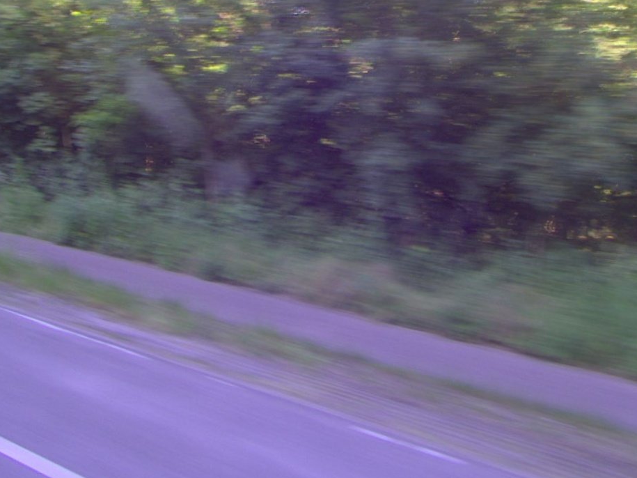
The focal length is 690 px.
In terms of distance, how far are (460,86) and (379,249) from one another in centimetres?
278

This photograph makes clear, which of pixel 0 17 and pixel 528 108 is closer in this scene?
pixel 528 108

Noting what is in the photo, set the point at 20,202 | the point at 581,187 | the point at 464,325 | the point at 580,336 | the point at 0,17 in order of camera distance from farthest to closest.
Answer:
the point at 0,17, the point at 20,202, the point at 581,187, the point at 464,325, the point at 580,336

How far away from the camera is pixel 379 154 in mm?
9445

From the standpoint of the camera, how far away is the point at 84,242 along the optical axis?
11.8 metres

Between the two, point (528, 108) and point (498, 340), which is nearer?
point (498, 340)

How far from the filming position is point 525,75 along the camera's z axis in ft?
30.7

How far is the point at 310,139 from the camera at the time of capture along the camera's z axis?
38.2 feet

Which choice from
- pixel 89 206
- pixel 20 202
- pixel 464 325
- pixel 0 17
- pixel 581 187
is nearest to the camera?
pixel 464 325

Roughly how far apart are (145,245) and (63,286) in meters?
3.07

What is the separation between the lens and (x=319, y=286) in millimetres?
9650

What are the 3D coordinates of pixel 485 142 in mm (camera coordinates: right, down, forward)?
(2258, -1260, 9260)

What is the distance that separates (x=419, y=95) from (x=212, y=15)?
4.38 metres

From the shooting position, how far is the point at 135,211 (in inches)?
481

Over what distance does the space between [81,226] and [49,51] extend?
144 inches

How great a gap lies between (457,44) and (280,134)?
4.04 meters

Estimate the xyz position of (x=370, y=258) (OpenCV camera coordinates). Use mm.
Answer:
(752, 263, 10083)

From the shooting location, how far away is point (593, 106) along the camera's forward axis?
8129 mm

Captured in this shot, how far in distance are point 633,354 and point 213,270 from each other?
5.73 m

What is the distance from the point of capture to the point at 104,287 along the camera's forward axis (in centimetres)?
864

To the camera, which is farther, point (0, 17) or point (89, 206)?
point (0, 17)

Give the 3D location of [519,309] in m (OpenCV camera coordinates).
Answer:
(2.48, 0.82, 8.57)

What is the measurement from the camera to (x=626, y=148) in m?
9.18
